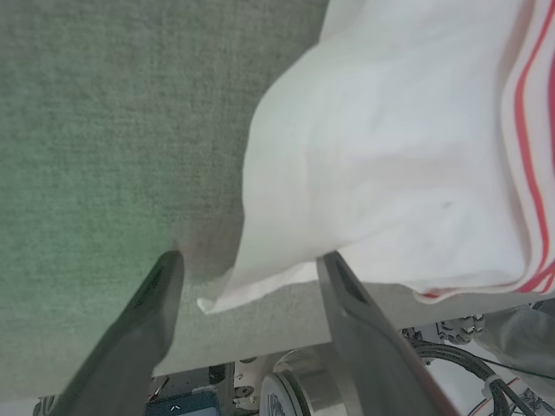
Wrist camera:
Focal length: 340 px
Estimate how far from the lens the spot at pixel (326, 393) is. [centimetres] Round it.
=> About 39 cm
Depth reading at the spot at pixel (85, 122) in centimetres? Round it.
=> About 8 cm
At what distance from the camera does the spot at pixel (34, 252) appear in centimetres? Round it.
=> About 9 cm
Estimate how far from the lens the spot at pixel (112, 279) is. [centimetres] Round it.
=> About 10 cm
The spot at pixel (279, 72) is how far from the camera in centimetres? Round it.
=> About 9 cm
